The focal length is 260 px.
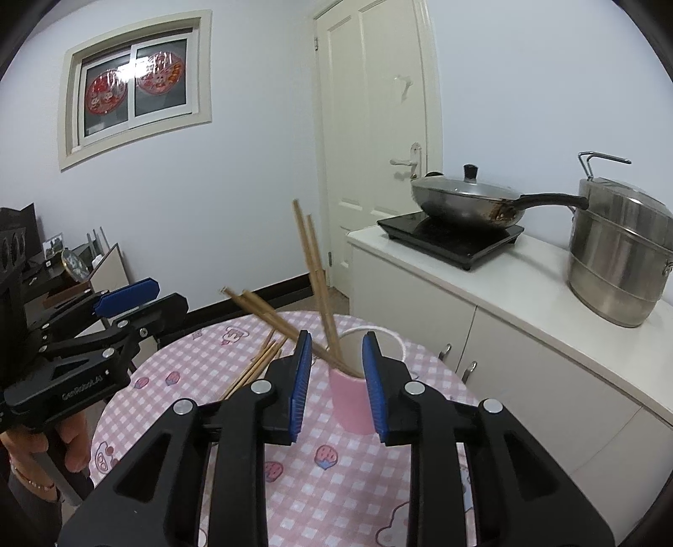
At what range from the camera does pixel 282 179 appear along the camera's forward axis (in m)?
1.575

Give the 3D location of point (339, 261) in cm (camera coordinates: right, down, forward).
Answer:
(2.5, -9.1, 180.3)

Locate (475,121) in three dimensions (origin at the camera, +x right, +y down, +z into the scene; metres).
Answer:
(0.484, -0.529, 0.690)

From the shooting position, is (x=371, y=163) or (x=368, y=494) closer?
(x=368, y=494)

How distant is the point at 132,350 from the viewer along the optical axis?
0.340ft

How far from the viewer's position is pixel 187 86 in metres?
1.080

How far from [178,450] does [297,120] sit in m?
1.761

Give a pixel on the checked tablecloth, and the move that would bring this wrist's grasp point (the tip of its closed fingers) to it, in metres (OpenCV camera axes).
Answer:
[337, 484], offset (0.000, 0.185, 0.078)

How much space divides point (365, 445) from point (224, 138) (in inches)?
63.03

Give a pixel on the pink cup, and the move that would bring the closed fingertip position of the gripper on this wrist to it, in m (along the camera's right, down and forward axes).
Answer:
(351, 400), offset (0.015, 0.089, 0.107)

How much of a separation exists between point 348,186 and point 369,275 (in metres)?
0.945

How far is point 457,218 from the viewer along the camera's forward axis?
52.7 centimetres

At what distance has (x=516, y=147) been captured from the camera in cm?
60.5

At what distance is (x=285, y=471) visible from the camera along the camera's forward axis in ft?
0.731

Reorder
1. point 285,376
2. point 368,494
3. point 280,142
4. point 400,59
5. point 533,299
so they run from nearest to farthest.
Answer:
point 285,376, point 368,494, point 533,299, point 400,59, point 280,142

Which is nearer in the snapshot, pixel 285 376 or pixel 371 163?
pixel 285 376

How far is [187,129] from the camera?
3.800 ft

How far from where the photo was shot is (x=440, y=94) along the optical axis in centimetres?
75.1

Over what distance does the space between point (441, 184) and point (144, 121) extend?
164.2 cm
